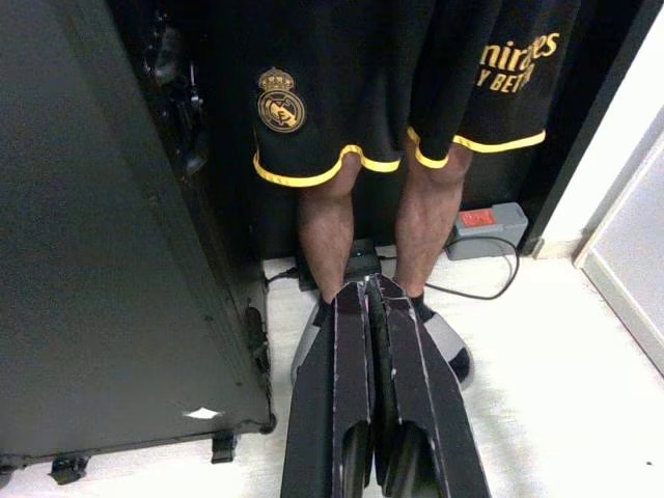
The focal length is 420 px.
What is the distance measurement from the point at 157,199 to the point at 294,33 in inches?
7.22

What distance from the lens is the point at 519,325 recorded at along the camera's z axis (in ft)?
3.069

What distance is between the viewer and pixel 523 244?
1.022 metres

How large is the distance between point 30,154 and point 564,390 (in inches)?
36.46

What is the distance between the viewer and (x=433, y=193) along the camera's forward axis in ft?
2.148

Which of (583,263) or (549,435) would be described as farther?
(583,263)

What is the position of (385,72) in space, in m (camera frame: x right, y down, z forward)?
(0.046, -0.170, 0.409)

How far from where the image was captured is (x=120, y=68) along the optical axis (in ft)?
0.777

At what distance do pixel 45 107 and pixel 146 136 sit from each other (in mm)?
55

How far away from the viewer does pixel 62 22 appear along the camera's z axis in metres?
0.214

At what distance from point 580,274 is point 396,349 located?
3.603 ft

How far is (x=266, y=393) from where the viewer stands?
2.191 feet

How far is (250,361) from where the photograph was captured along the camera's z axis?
1.793ft

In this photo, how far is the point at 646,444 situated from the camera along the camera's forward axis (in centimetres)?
77.4

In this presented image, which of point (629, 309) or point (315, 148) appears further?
point (629, 309)

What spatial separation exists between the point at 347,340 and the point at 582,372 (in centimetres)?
95.7

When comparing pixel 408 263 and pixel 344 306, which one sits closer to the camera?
pixel 344 306

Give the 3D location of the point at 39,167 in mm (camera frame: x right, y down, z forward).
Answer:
(-193, -53, 275)

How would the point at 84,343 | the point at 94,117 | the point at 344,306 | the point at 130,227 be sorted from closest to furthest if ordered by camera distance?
1. the point at 344,306
2. the point at 94,117
3. the point at 130,227
4. the point at 84,343

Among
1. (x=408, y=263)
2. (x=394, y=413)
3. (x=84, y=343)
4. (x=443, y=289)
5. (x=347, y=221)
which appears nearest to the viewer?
(x=394, y=413)

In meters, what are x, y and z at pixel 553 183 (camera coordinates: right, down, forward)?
(0.453, -0.139, 0.891)

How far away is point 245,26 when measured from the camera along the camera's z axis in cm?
36.5

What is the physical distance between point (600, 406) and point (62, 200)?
936 millimetres
